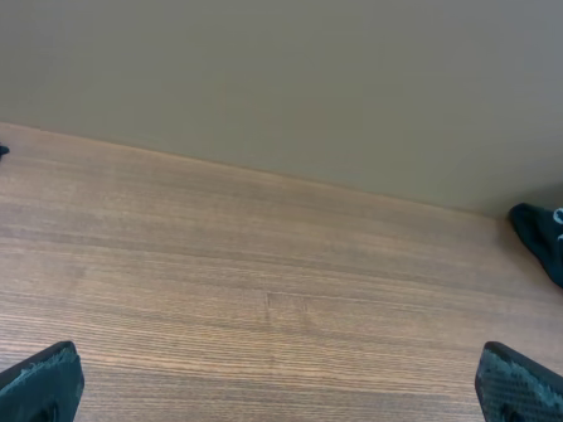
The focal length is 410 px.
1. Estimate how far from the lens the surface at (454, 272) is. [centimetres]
51 centimetres
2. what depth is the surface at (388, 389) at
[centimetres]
32 centimetres
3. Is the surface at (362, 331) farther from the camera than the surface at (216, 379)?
Yes
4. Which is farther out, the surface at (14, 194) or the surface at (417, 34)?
The surface at (417, 34)
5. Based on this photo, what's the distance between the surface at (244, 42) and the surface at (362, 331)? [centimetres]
38 centimetres
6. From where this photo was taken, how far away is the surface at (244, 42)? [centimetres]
52 centimetres
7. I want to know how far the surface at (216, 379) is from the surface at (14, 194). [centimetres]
29 centimetres
